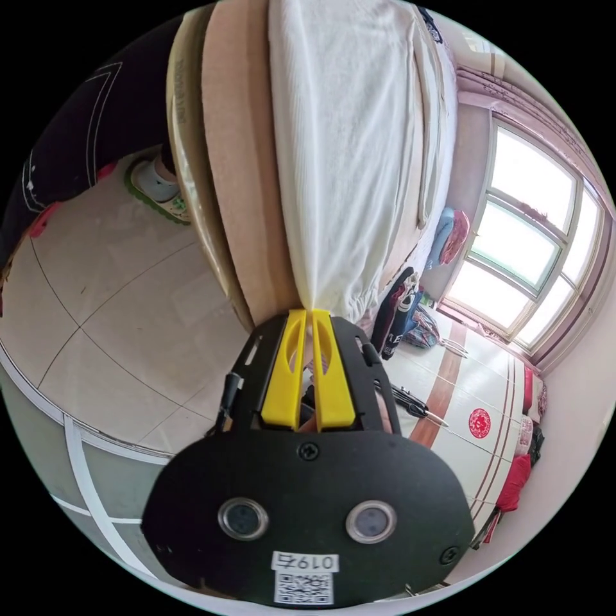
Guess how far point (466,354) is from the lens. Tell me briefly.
Point (466,354) sits about 1.90 m away.

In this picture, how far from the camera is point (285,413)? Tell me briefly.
It's about 0.06 m away.

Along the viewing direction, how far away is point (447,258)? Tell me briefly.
About 1.74 m from the camera.

